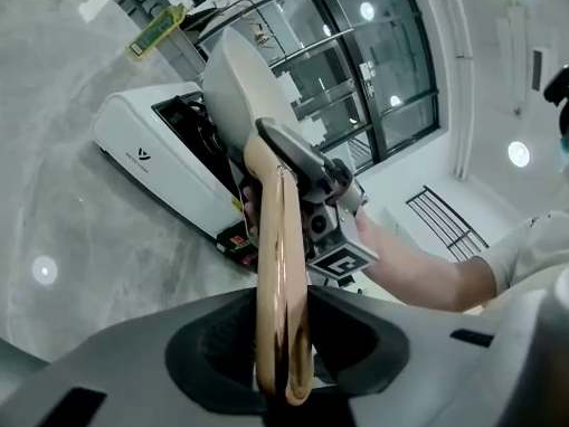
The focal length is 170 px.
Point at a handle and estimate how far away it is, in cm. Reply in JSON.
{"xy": [283, 345], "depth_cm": 6.7}
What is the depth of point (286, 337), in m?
0.07
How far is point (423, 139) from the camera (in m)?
2.85
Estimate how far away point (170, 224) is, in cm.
17.7
